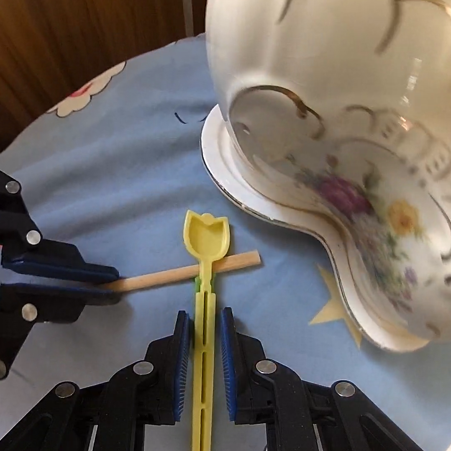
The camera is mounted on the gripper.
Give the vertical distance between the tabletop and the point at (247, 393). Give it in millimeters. 53 mm
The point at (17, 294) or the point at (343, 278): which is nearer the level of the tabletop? the point at (343, 278)
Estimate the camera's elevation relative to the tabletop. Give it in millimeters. 130 mm
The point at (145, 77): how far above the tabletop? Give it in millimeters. 0 mm
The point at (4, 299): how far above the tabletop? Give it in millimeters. 48 mm
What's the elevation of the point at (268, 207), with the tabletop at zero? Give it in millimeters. 20 mm
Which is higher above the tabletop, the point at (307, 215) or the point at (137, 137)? the point at (307, 215)
